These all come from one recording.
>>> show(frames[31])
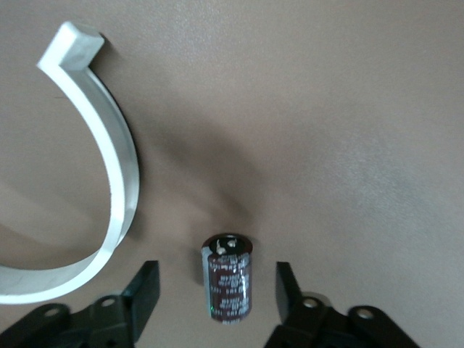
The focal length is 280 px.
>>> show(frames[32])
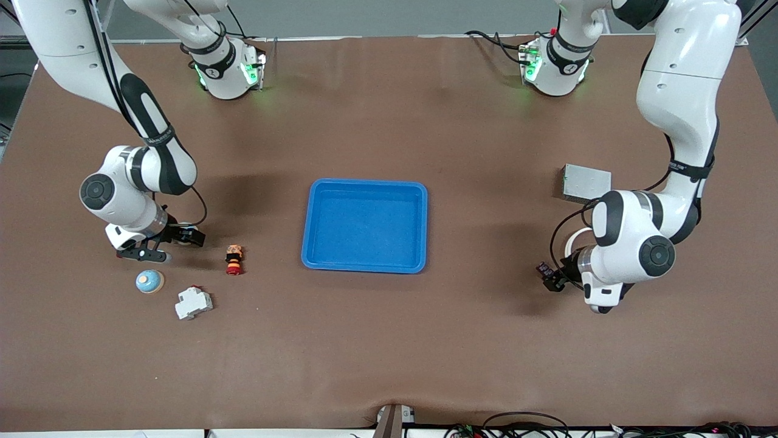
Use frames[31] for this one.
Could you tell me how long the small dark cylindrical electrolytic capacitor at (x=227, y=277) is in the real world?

About 2.1 inches

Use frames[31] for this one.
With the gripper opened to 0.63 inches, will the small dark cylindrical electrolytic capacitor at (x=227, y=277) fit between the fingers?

Nope

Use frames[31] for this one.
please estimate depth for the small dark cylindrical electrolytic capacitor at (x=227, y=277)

About 6.3 inches

